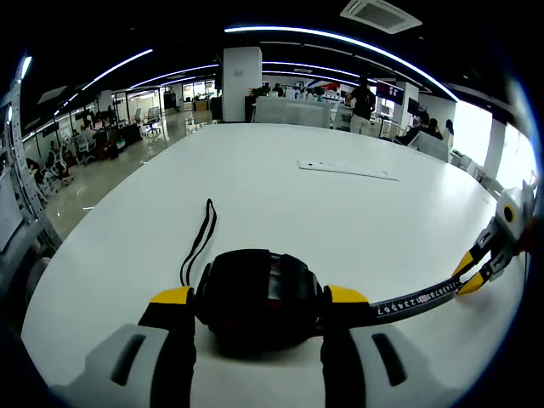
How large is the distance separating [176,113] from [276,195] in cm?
613.3

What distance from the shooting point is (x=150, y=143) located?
3.44 meters

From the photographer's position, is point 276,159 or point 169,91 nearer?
point 276,159

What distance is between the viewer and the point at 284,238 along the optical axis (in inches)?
8.95

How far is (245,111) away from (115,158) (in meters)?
3.67

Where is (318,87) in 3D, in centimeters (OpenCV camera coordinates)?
(164.3, -374.4, 464.1)

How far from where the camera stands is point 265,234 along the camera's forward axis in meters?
0.23

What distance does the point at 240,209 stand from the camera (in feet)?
0.90

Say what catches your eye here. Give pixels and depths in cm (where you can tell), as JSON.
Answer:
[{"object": "black tape measure case", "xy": [259, 291], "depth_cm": 8.1}, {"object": "white power strip", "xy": [346, 170], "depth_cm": 41.5}, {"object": "dark blade", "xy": [417, 299]}]

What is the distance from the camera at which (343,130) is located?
2.86 meters

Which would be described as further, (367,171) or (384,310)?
(367,171)

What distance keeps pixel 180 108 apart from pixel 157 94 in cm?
103.9

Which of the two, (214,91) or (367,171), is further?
(214,91)

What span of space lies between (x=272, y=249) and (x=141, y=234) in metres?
0.19

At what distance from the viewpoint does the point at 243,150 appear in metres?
0.50

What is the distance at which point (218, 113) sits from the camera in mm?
4704

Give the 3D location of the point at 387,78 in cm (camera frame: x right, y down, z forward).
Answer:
(434.2, -458.4, 410.4)

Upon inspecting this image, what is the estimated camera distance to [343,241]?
222mm
